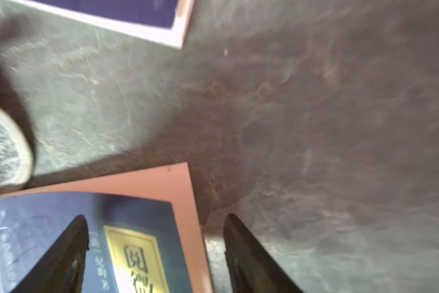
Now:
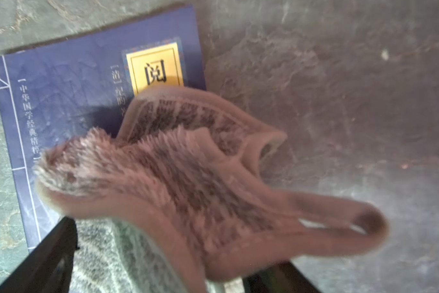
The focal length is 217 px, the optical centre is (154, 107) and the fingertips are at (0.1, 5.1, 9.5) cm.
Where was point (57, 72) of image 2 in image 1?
[37, 224]
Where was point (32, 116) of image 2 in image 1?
[13, 267]
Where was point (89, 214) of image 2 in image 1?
out of view
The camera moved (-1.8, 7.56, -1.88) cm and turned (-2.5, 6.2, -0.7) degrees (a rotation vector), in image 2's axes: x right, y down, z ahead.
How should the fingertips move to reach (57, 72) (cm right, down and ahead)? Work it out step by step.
Match in image 1: (37, 224)
Lens distortion: small
Without the rotation = (37, 224) rotated by (2.5, -6.2, 0.7) degrees = (6, 218)
Disparity in y = 218 − 72 = 146 px
Pixels from centre = 218 − 107 = 111 px
Depth = (focal length × move down − pixels from centre × move ahead) ÷ disparity = (217 × 7.56 − 111 × (-1.88)) ÷ 146 = (1640.52 − (-208.68)) ÷ 146 = 1849.2 ÷ 146 = 12.7 cm
Right of the camera ≈ -5.7 cm
Down from the camera ≈ -1.9 cm
Offset = (right, down, depth) − fingertips = (-5.7, -1.9, 12.7) − (0.1, 5.1, 9.5) = (-5.8, -7.0, 3.2) cm
Between the fingers? no
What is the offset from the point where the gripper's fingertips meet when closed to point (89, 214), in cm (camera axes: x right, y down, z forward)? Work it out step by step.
Match in image 1: out of view, so can't triangulate
Depth ≈ 8.5 cm
Right of the camera ≈ -2.6 cm
Down from the camera ≈ 3.9 cm
Offset = (right, down, depth) − fingertips = (-2.6, 3.9, 8.5) − (0.1, 5.1, 9.5) = (-2.7, -1.2, -1.0) cm
Between the fingers? maybe
